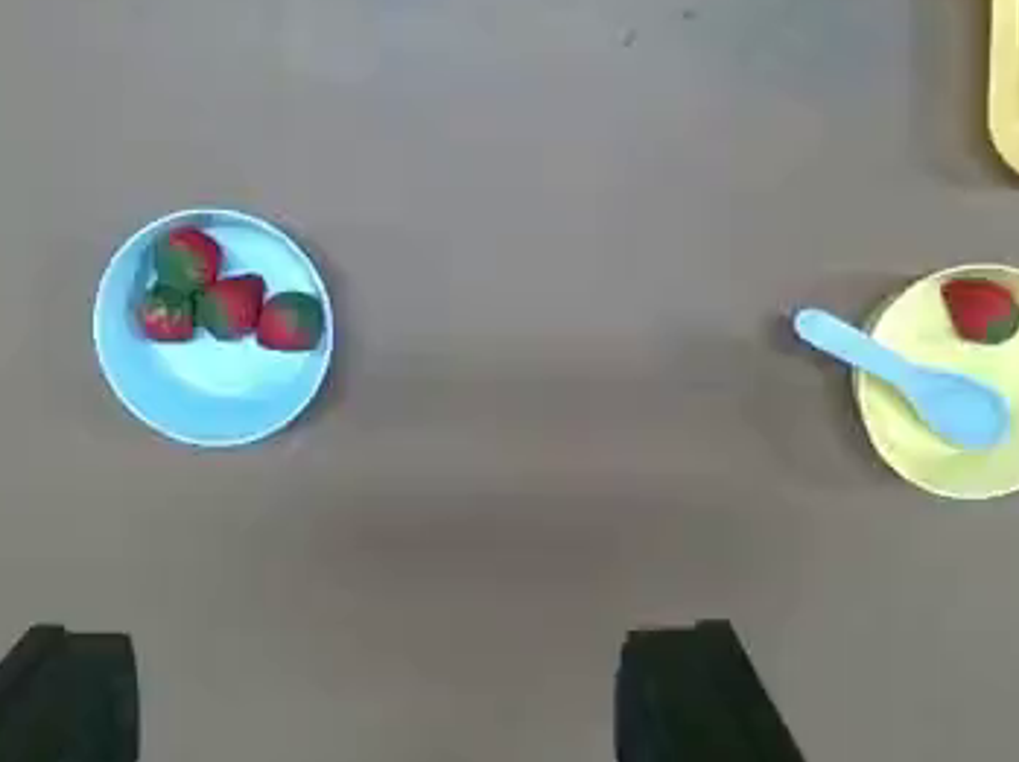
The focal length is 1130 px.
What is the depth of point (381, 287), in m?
0.603
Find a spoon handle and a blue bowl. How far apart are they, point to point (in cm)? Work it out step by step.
Spoon handle: pixel (816, 325), depth ~ 54.5 cm
Blue bowl: pixel (205, 389), depth ~ 59.6 cm
Difference across the image ~ 30.8 cm
Depth difference = 59.6 - 54.5 = 5.1 cm
Distance = sqrt(difference across the image**2 + depth difference**2) = sqrt(30.8**2 + 5.1**2) = 31.2 cm
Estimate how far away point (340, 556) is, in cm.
62.3
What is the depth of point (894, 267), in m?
0.599
